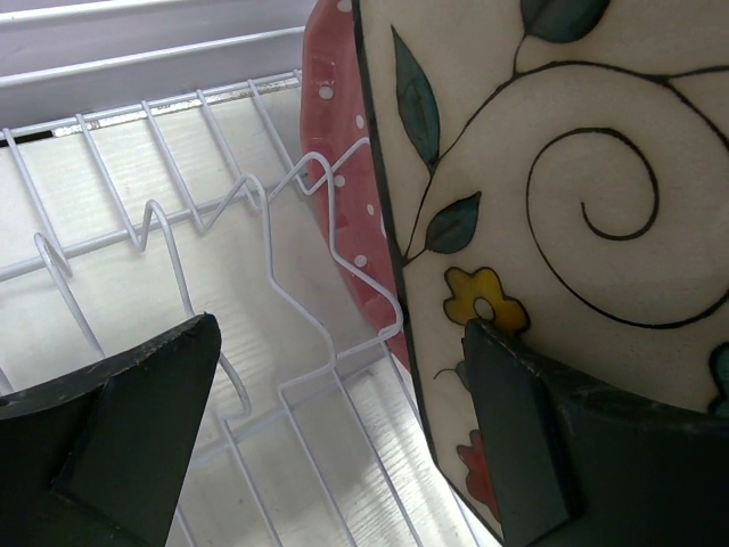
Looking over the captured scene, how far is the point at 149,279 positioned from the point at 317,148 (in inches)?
4.06

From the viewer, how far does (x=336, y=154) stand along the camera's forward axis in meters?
0.209

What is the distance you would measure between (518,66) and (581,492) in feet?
0.273

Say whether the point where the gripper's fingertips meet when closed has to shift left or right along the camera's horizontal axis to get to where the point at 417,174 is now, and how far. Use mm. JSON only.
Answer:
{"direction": "right", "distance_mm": 24}

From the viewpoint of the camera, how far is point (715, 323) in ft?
0.271

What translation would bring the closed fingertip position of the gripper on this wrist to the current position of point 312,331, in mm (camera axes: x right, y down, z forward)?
(-18, 12, 93)

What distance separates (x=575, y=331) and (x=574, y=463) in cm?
4.2

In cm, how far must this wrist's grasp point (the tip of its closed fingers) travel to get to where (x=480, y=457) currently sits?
7.1

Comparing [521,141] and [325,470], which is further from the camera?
[325,470]

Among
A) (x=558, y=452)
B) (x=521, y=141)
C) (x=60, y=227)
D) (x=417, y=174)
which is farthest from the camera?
(x=60, y=227)

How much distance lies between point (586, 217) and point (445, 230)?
44 mm

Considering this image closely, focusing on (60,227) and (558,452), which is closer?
(558,452)

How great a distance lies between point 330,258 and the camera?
0.835 feet

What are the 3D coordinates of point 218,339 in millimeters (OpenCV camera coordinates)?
(-47, 21, 153)

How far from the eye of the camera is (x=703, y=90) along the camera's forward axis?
0.234 feet

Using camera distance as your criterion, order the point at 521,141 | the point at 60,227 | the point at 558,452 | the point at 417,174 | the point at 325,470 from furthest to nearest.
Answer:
the point at 325,470 > the point at 60,227 > the point at 417,174 > the point at 521,141 > the point at 558,452

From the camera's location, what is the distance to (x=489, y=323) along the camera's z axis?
13.2cm

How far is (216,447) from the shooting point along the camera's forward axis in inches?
8.36

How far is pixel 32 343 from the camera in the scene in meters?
0.192

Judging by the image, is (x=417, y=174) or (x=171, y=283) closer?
(x=417, y=174)

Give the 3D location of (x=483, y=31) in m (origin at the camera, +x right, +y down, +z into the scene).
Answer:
(0.028, -0.055, 0.098)

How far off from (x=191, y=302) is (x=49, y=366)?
0.213ft

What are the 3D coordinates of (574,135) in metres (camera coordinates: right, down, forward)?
(0.045, -0.029, 0.091)

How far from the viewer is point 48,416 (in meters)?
0.070

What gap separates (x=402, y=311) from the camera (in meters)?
0.166

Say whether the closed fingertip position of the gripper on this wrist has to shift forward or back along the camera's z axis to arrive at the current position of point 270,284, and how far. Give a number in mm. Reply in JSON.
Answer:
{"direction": "forward", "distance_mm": 89}

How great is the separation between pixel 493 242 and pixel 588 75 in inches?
1.83
